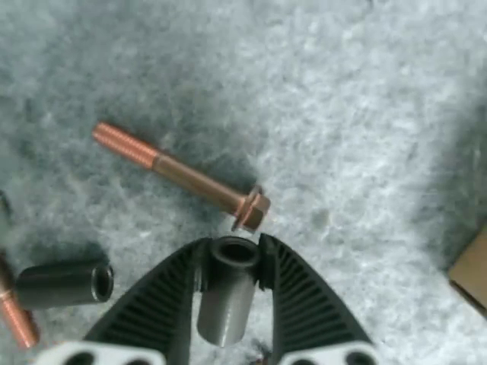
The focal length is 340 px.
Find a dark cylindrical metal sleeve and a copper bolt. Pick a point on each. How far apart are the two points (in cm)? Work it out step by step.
Dark cylindrical metal sleeve: pixel (63, 284), depth ≈ 14.2 cm
Copper bolt: pixel (249, 208), depth ≈ 12.9 cm
Difference in the image plane ≈ 8.3 cm
Depth difference = 14.2 − 12.9 = 1.3 cm
Straight-line distance = √(difference in the image plane² + depth difference²) = √(8.3² + 1.3²) = 8.4 cm
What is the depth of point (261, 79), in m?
0.132
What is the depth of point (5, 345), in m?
0.160
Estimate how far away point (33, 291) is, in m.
0.143
